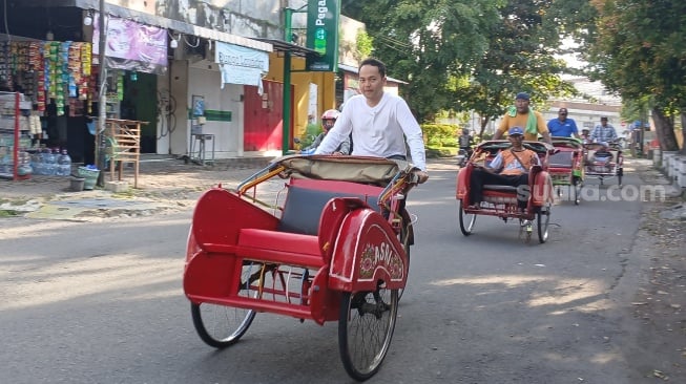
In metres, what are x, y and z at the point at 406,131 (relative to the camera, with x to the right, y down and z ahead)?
(0.48, -0.46, 5.38)

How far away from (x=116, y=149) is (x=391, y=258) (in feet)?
31.4

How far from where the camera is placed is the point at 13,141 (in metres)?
12.8

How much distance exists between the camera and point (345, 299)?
3906mm

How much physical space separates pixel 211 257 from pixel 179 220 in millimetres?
6401

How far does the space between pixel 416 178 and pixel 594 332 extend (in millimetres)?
1884

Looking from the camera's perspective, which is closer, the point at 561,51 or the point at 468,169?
the point at 468,169

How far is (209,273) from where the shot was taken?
166 inches

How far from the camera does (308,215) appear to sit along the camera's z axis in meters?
4.90

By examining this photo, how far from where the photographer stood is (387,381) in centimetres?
425

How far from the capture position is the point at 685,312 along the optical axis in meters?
6.00

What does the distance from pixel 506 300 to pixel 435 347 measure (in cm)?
161

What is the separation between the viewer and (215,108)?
2117 cm

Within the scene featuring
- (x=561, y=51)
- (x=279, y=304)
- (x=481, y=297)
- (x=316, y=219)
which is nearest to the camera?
(x=279, y=304)

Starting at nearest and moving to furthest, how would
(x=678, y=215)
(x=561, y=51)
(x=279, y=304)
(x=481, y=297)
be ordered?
(x=279, y=304)
(x=481, y=297)
(x=678, y=215)
(x=561, y=51)

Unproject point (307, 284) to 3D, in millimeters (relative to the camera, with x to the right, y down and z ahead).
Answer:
(-217, 564, 4305)

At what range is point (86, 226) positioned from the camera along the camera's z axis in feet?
31.8

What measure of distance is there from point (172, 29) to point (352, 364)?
12.3 metres

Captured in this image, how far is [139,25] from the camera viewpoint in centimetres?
1391

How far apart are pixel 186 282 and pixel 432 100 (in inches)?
1005

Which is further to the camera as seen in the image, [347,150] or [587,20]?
[587,20]

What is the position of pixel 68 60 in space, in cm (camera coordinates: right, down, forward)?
(-503, -242, 1301)

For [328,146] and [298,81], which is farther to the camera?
[298,81]
